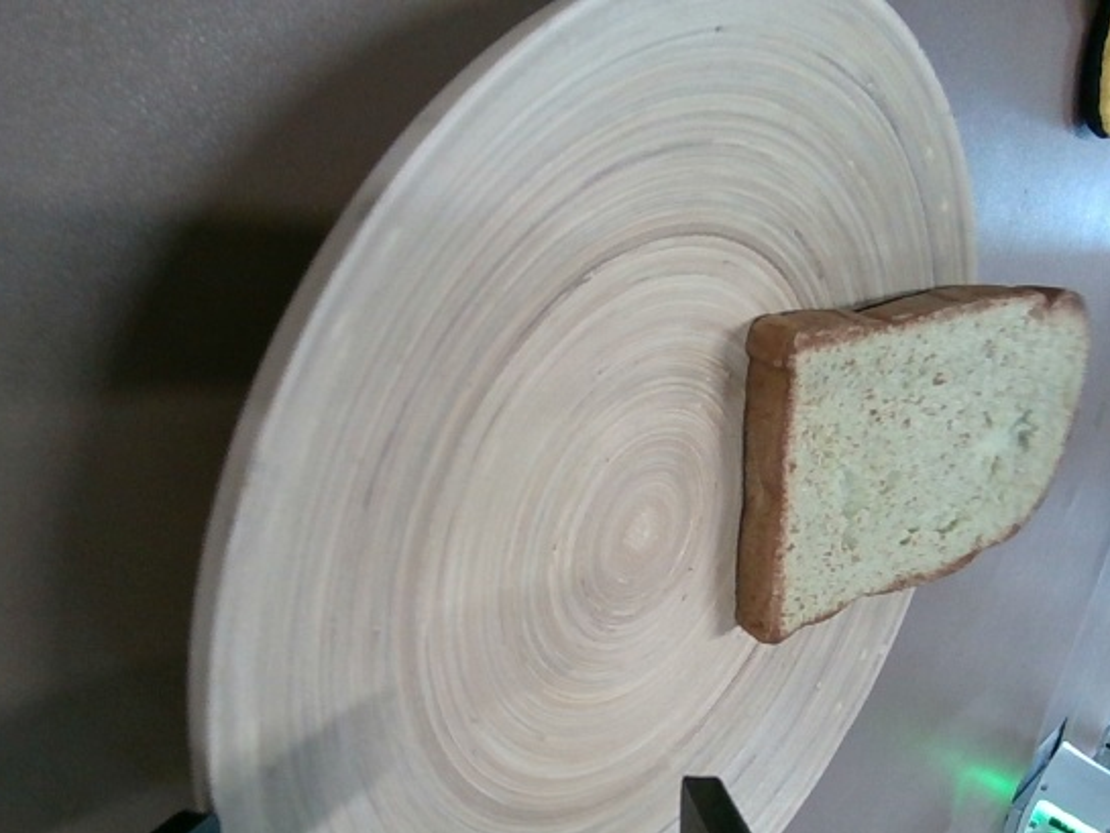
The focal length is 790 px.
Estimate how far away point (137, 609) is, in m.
0.155
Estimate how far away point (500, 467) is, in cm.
18.9
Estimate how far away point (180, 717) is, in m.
0.169
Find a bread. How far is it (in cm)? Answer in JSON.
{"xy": [909, 418], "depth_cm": 25.8}
